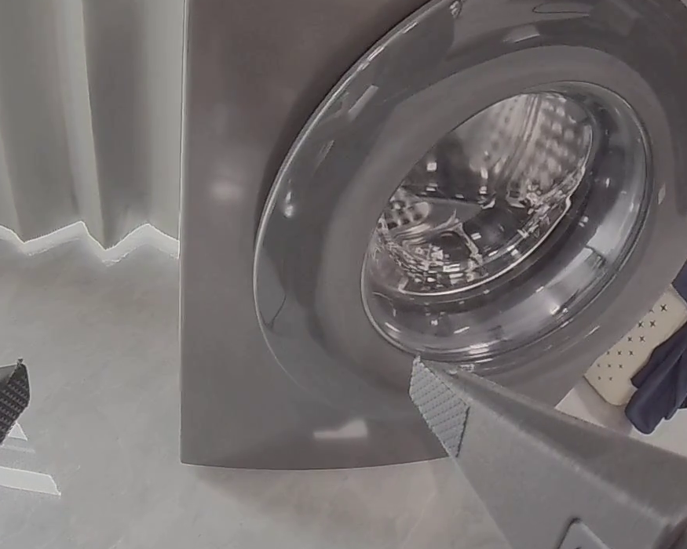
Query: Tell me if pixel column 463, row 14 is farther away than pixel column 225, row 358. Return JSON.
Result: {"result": false}
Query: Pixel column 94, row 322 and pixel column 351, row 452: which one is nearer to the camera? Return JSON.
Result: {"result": "pixel column 351, row 452"}
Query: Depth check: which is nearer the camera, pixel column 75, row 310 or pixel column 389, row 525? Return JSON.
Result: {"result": "pixel column 389, row 525"}
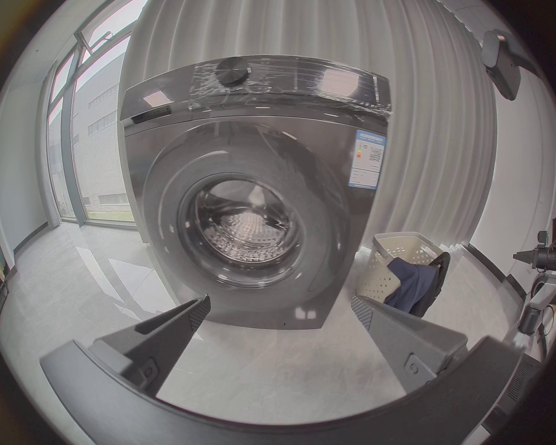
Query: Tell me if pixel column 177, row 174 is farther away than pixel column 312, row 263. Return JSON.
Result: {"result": false}
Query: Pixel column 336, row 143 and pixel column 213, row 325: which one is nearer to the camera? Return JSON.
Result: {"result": "pixel column 336, row 143"}
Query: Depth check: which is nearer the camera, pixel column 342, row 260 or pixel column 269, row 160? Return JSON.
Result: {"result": "pixel column 269, row 160"}
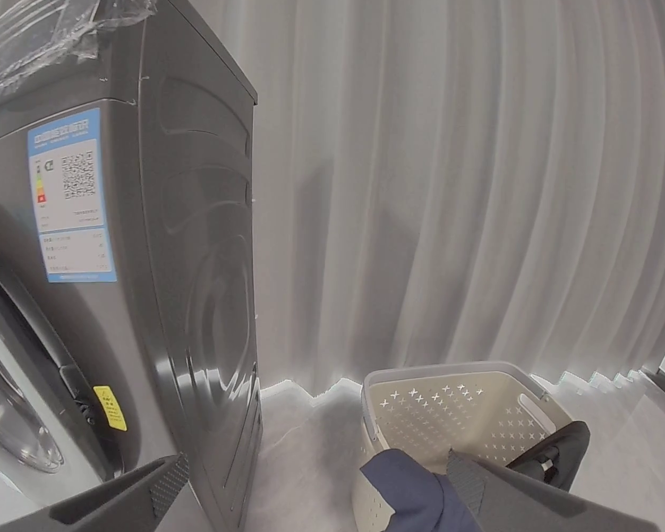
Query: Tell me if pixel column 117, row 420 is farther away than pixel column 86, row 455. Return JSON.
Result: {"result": true}
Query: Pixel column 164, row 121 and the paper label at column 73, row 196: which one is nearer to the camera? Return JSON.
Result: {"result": "paper label at column 73, row 196"}
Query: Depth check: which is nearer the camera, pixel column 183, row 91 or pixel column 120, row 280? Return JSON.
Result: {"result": "pixel column 120, row 280"}
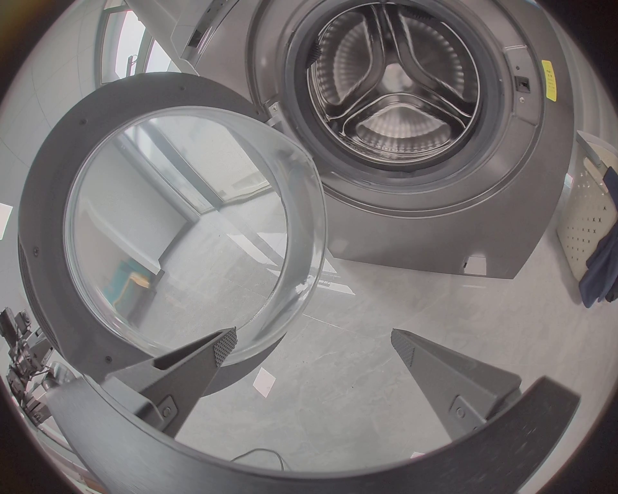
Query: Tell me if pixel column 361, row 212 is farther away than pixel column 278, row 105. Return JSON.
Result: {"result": true}
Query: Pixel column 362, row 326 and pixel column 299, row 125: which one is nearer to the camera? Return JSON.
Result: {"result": "pixel column 299, row 125"}
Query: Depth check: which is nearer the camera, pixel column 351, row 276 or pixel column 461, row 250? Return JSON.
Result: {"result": "pixel column 461, row 250"}
